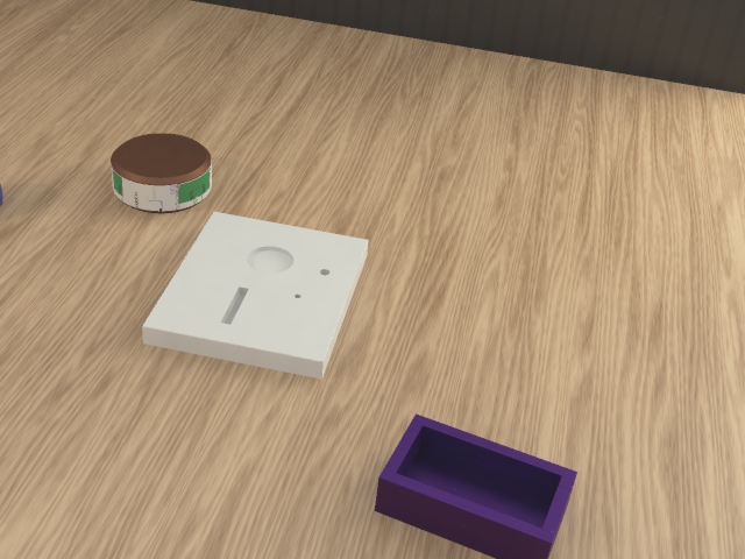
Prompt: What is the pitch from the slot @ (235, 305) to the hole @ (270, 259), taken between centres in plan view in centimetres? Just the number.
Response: 6.4

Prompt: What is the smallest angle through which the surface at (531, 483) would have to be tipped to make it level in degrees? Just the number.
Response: 90

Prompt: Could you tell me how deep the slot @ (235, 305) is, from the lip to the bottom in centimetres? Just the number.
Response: 0.7

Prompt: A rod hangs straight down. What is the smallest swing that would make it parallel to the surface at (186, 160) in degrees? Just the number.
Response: 90

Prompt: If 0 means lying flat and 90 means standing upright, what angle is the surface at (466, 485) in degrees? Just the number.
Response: 0

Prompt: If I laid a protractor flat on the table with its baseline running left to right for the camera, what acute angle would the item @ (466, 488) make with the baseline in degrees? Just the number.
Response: 23

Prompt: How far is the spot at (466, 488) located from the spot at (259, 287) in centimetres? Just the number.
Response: 23.2

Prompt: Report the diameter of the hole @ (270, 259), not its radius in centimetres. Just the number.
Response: 3.7

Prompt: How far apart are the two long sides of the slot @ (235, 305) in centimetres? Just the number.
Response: 0.8

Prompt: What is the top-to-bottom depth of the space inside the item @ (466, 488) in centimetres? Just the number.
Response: 2.2

